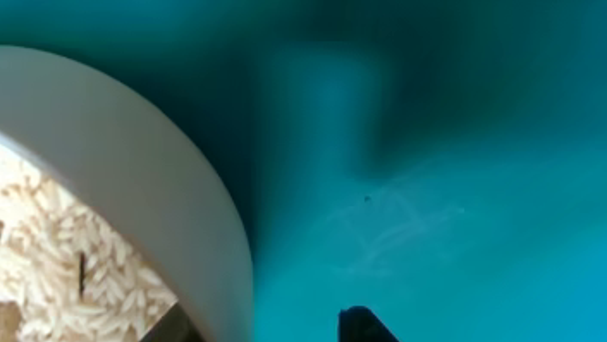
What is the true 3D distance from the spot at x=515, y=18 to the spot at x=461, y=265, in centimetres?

The segment joining the spot at x=515, y=18 and the spot at x=461, y=265 has a length of 5.3 centimetres.

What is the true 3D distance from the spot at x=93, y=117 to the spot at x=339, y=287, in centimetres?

The segment joining the spot at x=93, y=117 and the spot at x=339, y=287 has a length of 6.8 centimetres.

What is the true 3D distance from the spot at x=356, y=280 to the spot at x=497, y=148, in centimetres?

The segment joining the spot at x=356, y=280 and the spot at x=497, y=148 has a length of 4.3 centimetres.

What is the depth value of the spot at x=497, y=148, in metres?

The range from the camera to the spot at x=497, y=148 is 0.108 metres.

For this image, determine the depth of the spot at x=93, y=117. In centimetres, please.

Measured from the camera, the spot at x=93, y=117 is 8.8 centimetres away.

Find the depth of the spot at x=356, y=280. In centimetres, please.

In camera coordinates, the spot at x=356, y=280 has a depth of 12.8 centimetres.

